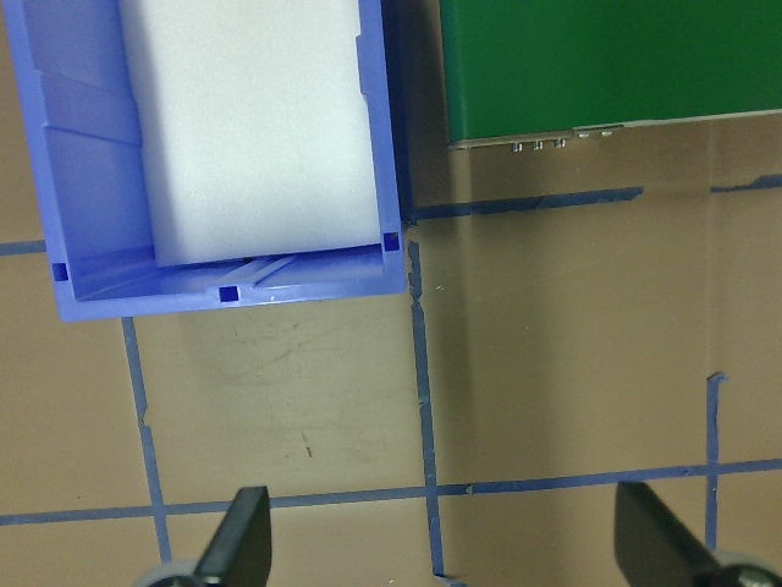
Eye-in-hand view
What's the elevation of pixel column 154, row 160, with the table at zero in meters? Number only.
0.036
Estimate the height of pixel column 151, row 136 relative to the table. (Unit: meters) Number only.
0.035
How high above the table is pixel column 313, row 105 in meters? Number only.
0.033
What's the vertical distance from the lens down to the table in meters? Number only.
0.452
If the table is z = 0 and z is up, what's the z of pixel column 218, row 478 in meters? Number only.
0.000
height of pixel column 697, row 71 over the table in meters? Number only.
0.070
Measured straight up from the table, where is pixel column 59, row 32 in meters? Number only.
0.109
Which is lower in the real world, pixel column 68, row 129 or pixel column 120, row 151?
pixel column 120, row 151
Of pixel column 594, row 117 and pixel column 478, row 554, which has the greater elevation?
pixel column 594, row 117
